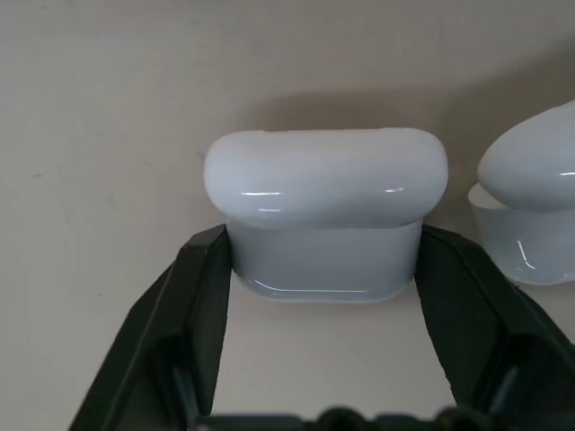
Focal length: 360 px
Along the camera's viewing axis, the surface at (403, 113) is 3.4 inches out.
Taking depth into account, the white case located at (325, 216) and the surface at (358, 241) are 0.6 inches apart.
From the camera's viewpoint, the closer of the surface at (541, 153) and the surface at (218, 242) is the surface at (541, 153).
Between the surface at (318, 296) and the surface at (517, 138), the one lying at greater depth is the surface at (318, 296).
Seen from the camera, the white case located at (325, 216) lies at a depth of 2.9 inches.
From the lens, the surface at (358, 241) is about 3.3 inches away.
